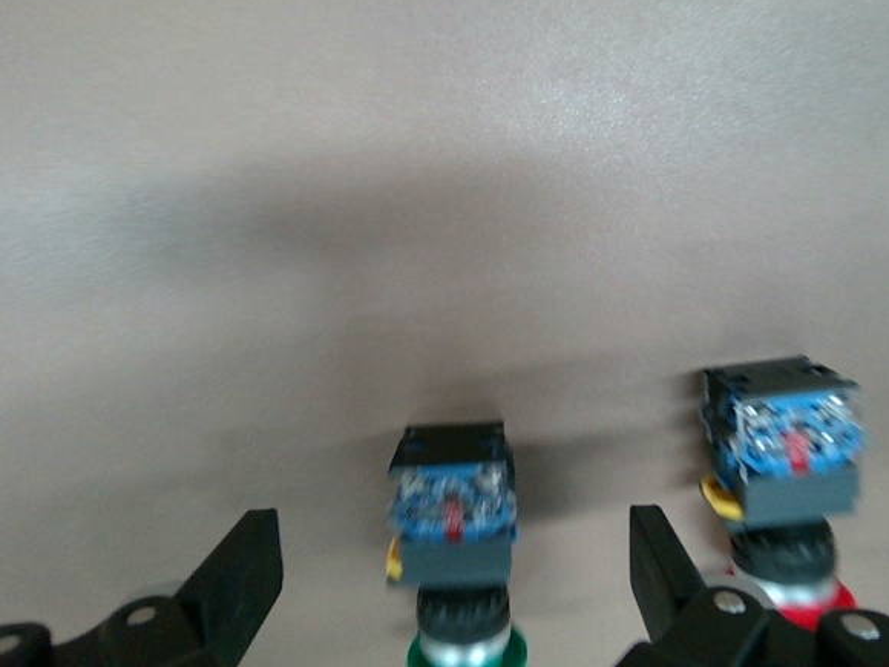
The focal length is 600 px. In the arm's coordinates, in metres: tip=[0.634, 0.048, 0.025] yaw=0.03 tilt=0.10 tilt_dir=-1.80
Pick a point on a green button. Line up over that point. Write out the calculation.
Green button: at (455, 543)
Where the gripper would land: (455, 517)
Gap right in the image ~ 0.000 m
Gap up in the image ~ -0.007 m
Image right, in the arm's axes = (cos(yaw), sin(yaw)) = (cos(0.03), sin(0.03)) = (1.000, 0.030)
Image up, in the arm's axes = (-sin(yaw), cos(yaw)) = (-0.030, 1.000)
Move = gap right * image right + gap up * image up = 0.000 * (1.000, 0.030) + (-0.007) * (-0.030, 1.000) = (0.000, -0.007) m
Target = tip + move = (0.634, 0.048) + (0.000, -0.007) = (0.634, 0.041) m
Distance to move = sqrt(0.000**2 + (-0.007)**2) = 0.007 m
Lined up before moving (within 0.02 m)? 0.007 < 0.02, so yes
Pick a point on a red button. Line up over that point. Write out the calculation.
Red button: at (805, 606)
Where the gripper would land: (455, 517)
Gap right in the image ~ 0.099 m
Gap up in the image ~ -0.028 m
Image right, in the arm's axes = (cos(yaw), sin(yaw)) = (cos(0.03), sin(0.03)) = (1.000, 0.030)
Image up, in the arm's axes = (-sin(yaw), cos(yaw)) = (-0.030, 1.000)
Move = gap right * image right + gap up * image up = 0.099 * (1.000, 0.030) + (-0.028) * (-0.030, 1.000) = (0.100, -0.025) m
Target = tip + move = (0.634, 0.048) + (0.100, -0.025) = (0.734, 0.023) m
Distance to move = sqrt(0.100**2 + (-0.025)**2) = 0.103 m
Lined up before moving (within 0.02 m)? 0.103 >= 0.02, so no
